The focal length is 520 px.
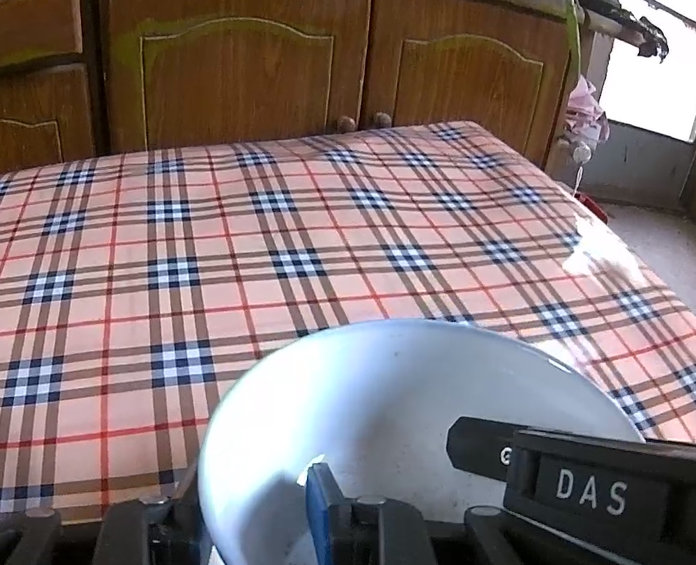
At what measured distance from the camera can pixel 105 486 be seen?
237mm

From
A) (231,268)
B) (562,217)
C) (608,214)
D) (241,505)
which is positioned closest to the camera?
(241,505)

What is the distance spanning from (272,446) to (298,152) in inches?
19.70

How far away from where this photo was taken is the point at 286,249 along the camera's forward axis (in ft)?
1.43

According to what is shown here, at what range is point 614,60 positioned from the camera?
158.9 centimetres

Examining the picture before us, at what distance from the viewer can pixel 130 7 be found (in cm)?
58.3

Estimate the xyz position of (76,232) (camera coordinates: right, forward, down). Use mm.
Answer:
(-240, 421, -51)

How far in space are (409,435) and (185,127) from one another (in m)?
0.65

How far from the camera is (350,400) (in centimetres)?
17.1

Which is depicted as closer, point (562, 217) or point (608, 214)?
point (562, 217)

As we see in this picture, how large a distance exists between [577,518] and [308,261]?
0.35 metres

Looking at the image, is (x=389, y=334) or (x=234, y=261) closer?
(x=389, y=334)

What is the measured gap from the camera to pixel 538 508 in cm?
10.1

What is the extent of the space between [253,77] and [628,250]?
1.746 feet

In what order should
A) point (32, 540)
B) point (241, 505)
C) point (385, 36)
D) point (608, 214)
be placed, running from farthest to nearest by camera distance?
point (608, 214)
point (385, 36)
point (241, 505)
point (32, 540)

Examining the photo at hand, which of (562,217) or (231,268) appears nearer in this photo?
(231,268)

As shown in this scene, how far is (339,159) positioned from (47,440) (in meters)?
0.44

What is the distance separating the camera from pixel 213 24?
0.63m

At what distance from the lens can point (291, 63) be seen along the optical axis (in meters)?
0.70

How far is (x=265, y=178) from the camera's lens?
531 mm

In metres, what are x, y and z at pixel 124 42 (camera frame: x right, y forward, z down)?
(-0.285, 0.609, -0.338)

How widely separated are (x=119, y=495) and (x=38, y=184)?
404 mm

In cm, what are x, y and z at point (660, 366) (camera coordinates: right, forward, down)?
(26.8, 38.1, 5.9)
